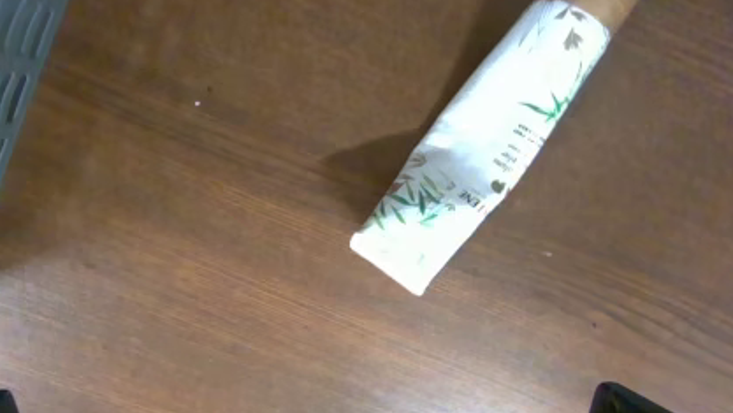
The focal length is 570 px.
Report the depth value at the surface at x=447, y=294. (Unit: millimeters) ~382 mm
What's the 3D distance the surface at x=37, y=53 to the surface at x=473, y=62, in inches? ~10.2 in
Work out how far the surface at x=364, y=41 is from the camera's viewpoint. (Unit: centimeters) ~35.4 cm
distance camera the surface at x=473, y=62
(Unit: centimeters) ~36.4 cm
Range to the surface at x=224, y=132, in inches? ~13.8 in
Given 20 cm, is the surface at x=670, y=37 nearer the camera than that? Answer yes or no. No
